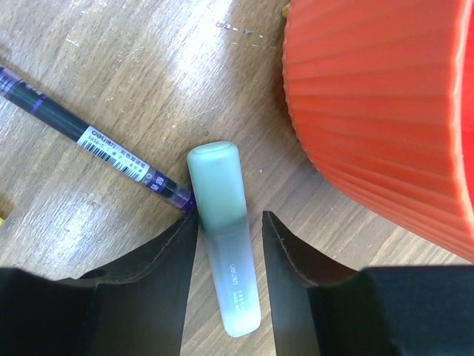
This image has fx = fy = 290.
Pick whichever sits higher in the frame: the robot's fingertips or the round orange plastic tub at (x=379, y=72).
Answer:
the round orange plastic tub at (x=379, y=72)
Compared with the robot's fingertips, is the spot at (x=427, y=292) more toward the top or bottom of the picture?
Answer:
bottom
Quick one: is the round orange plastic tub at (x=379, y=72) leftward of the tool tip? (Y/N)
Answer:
N
